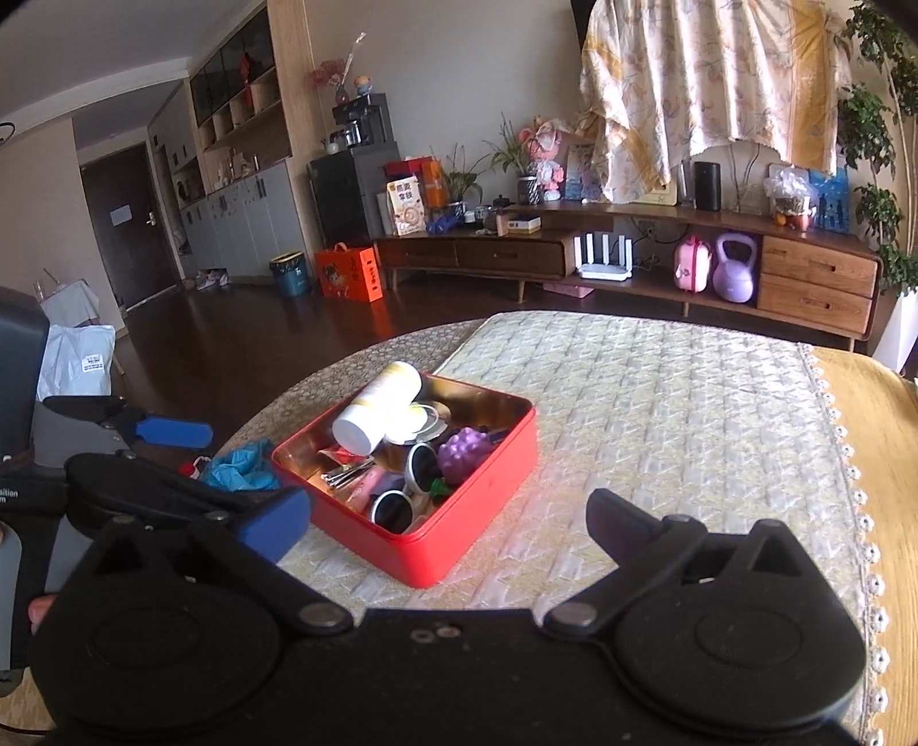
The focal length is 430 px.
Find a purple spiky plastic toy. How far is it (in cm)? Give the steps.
Location: (470, 446)
Edges: (443, 473), (483, 433)
Size in pixels = √((483 - 443)² + (473 - 433)²) = 57 px
Physical size ≈ 4.9 cm
Depth = focal length × physical size / size in pixels = 430 × 4.9 / 57 = 37.0 cm
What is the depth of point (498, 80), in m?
1.735
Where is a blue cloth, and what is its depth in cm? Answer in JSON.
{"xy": [244, 467], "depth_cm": 41.1}
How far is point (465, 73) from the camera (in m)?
1.808
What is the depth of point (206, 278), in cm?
406.1
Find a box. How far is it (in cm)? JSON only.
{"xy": [349, 273], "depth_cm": 242.2}
